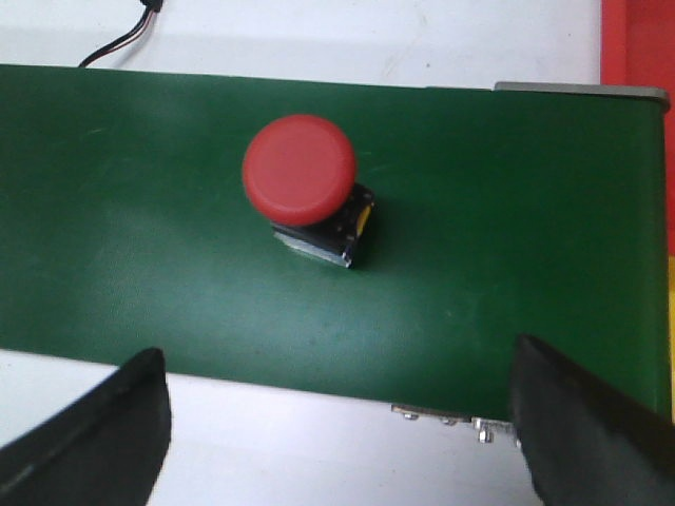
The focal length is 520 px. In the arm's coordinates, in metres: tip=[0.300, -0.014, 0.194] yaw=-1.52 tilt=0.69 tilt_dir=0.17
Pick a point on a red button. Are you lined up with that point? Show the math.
Red button: at (299, 160)
Where the gripper would land, going straight down: (372, 399)
Offset right in the image ≈ -0.017 m
Offset up in the image ≈ 0.072 m
Image right, in the arm's axes = (cos(yaw), sin(yaw)) = (cos(-1.52), sin(-1.52)) = (0.051, -0.999)
Image up, in the arm's axes = (-sin(yaw), cos(yaw)) = (0.999, 0.051)
Move = offset right · image right + offset up · image up = -0.017 · (0.051, -0.999) + 0.072 · (0.999, 0.051) = (0.071, 0.021) m
Goal = tip + move = (0.300, -0.014) + (0.071, 0.021) = (0.371, 0.007) m
Length of the move = √(0.071² + 0.021²) = 0.074 m
Lined up (within 0.02 m)? 0.074 ≥ 0.02, so no
